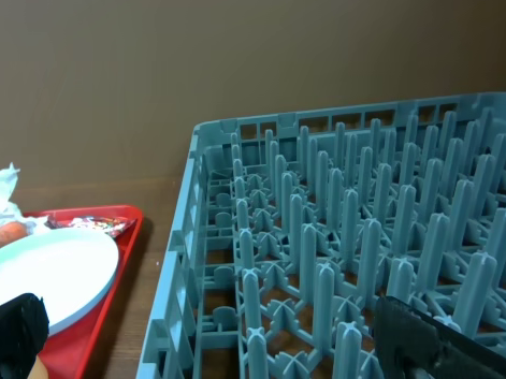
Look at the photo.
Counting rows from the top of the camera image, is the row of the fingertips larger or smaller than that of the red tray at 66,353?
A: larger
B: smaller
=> B
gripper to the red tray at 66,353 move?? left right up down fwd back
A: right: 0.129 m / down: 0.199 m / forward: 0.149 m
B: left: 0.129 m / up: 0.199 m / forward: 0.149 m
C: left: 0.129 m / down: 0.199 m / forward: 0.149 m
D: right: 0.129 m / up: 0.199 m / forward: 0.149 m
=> C
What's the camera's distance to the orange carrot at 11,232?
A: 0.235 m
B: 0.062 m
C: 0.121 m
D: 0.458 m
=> D
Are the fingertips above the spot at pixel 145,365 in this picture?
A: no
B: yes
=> B
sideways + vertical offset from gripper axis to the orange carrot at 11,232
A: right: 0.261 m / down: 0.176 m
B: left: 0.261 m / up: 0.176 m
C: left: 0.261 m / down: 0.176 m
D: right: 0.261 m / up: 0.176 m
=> C
